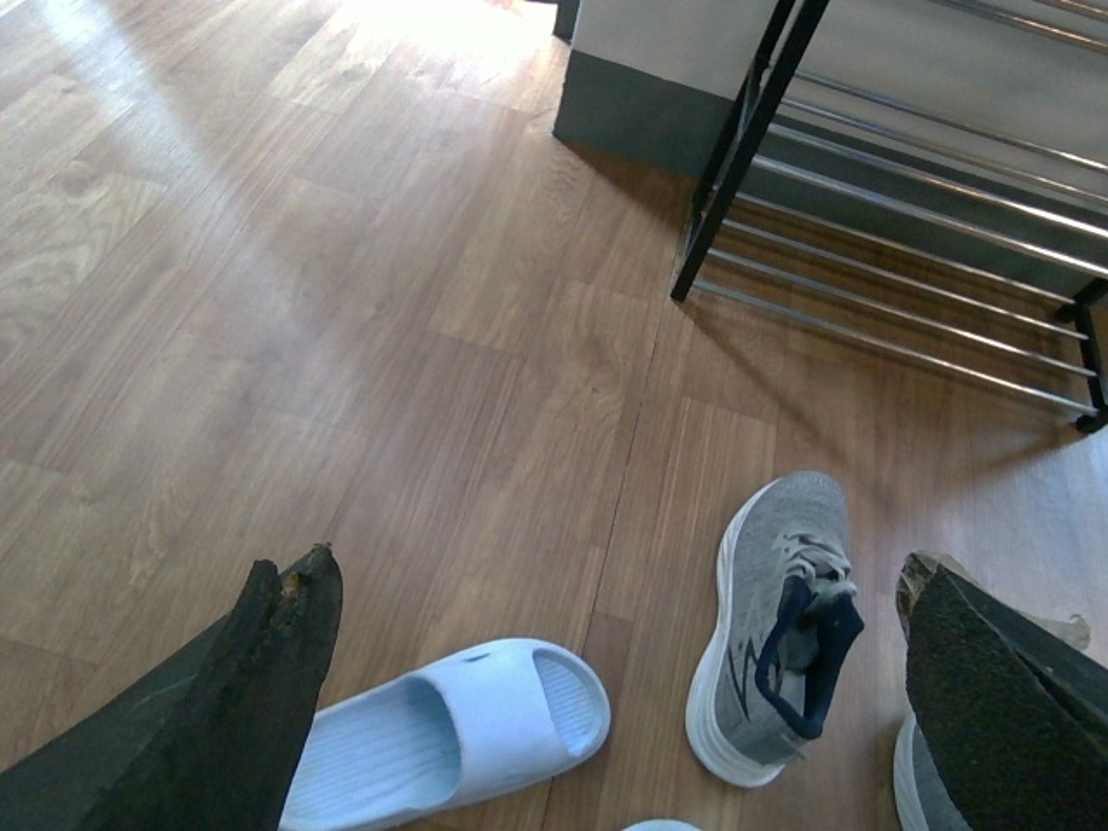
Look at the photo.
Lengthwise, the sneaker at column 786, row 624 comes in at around 24.3 centimetres.
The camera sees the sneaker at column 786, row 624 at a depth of 47.9 centimetres.
